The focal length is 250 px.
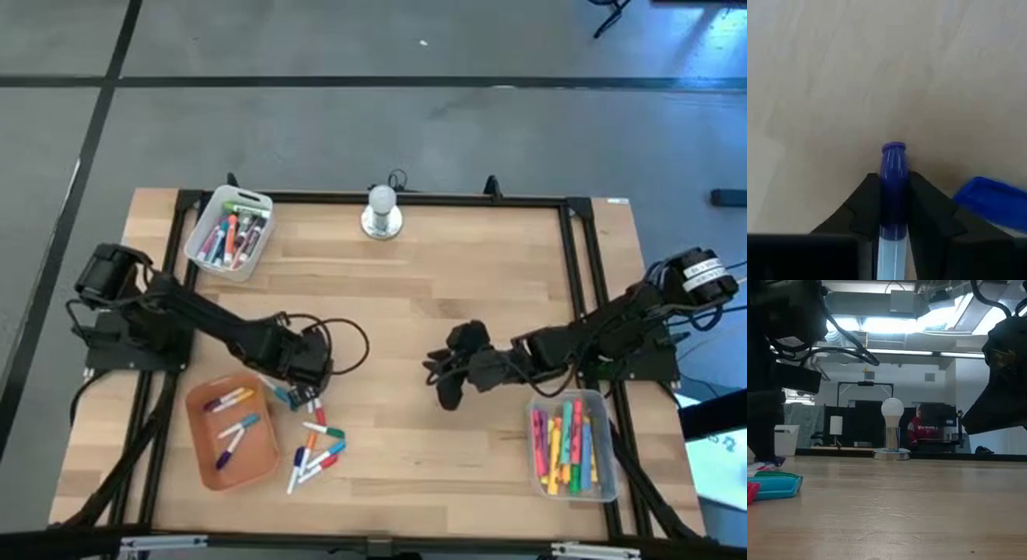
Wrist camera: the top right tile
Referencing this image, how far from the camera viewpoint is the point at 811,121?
0.364ft

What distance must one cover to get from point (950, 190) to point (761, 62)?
10.1cm

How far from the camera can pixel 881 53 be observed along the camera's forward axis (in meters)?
0.10

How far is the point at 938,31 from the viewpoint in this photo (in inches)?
4.02

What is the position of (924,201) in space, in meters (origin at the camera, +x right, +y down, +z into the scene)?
(0.011, 0.019, 0.079)

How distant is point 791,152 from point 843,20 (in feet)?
0.20

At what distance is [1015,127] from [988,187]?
2.6 cm

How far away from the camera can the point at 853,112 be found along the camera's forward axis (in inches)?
4.28

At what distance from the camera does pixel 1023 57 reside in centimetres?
10.0

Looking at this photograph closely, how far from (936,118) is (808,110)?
0.06 m

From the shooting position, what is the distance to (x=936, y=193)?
0.09 metres

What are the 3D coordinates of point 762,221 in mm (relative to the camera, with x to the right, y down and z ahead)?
(-61, 40, 118)

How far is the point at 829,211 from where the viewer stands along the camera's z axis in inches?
4.49

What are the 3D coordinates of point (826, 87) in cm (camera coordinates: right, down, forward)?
(-2.7, -2.3, 10.9)

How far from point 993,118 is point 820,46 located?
7.7cm

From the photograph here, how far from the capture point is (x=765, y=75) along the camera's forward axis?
0.11 meters

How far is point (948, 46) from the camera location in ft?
0.34
